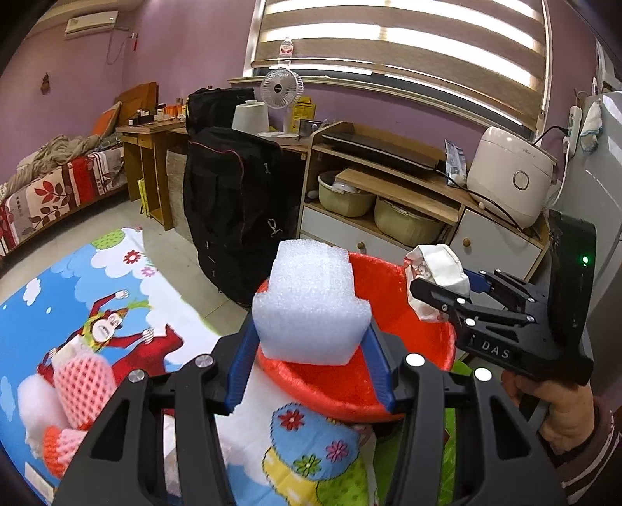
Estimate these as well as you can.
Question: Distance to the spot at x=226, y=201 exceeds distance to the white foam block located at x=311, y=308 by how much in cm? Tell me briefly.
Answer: by 65.4 cm

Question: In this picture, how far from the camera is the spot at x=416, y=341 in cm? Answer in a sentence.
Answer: I'd estimate 32.9 cm.

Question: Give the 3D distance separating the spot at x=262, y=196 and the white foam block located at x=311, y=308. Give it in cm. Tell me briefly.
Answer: approx 70.5 cm

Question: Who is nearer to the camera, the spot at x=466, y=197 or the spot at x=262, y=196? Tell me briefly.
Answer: Looks like the spot at x=466, y=197.

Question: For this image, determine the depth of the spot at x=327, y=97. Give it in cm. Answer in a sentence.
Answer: I'd say 87.6 cm.

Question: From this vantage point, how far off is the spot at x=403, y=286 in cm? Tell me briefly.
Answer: Depth: 35.8 cm.

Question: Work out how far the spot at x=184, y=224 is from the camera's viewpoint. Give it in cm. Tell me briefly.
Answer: Roughly 132.2 cm from the viewpoint.

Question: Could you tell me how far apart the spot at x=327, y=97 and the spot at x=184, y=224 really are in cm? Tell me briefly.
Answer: roughly 107.3 cm

